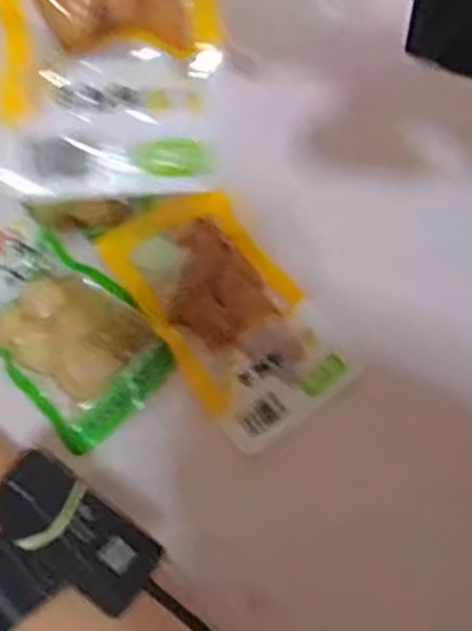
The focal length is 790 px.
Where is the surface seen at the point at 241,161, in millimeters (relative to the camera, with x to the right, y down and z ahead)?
(3, -89, 449)

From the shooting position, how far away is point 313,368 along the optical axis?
0.417m

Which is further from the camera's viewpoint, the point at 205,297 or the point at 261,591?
the point at 205,297

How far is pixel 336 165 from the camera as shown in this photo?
47.2cm

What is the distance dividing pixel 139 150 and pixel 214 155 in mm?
170

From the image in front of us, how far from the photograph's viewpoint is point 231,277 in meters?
0.427

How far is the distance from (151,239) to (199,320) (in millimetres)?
51

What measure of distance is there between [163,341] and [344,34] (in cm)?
23.3

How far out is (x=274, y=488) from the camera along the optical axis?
1.286 ft

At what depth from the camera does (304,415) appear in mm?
406

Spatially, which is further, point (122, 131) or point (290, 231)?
point (290, 231)

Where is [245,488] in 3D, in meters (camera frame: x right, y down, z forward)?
(0.005, 0.085, 0.388)

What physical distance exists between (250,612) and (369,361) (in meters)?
0.140

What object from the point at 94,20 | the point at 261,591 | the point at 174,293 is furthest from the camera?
the point at 174,293

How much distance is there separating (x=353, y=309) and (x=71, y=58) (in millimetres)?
218

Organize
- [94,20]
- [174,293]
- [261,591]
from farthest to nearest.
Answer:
[174,293]
[261,591]
[94,20]

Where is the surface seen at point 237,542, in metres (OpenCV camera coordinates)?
(0.001, 0.108, 0.380)

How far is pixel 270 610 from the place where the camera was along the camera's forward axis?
1.226 feet

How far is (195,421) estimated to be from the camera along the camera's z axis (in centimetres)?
39.5

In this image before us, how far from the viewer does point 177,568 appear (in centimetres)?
37.2

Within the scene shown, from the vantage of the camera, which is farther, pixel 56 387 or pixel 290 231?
pixel 290 231

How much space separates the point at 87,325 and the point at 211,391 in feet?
0.234

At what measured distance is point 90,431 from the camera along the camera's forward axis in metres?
0.395
